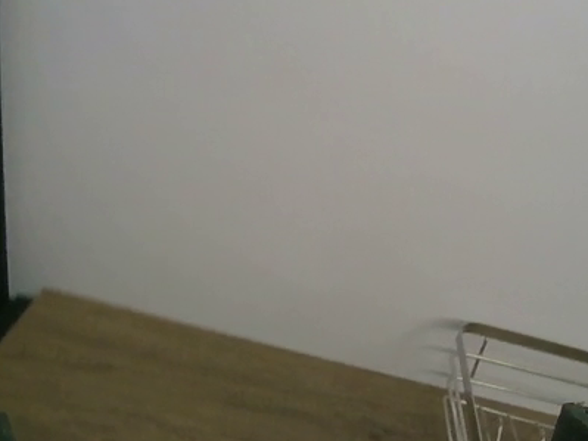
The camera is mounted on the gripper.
Estimate, in the real 3D scene, the distance from the surface at x=277, y=372 to the surface at x=75, y=416. Answer in centimeters. Just the number.
20
The surface at x=404, y=89 is how far from the camera in centimeters? Just the number.
48
The surface at x=291, y=39 is how far from the surface at x=84, y=118 in centimeters? Just the number.
20
